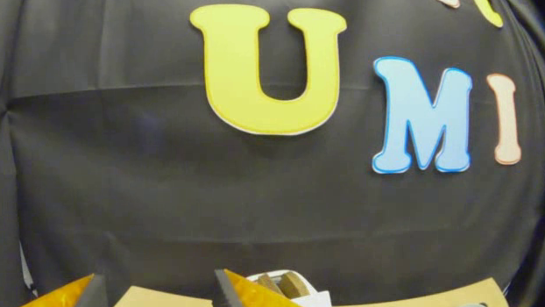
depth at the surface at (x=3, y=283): 0.425 m
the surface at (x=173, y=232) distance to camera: 0.628 m
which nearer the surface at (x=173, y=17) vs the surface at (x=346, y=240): the surface at (x=173, y=17)
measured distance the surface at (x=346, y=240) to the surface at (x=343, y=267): 0.097 m
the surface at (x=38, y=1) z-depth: 0.521 m
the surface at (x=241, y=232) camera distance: 0.655 m
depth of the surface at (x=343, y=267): 0.713 m
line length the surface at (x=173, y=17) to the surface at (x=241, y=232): 0.623 m
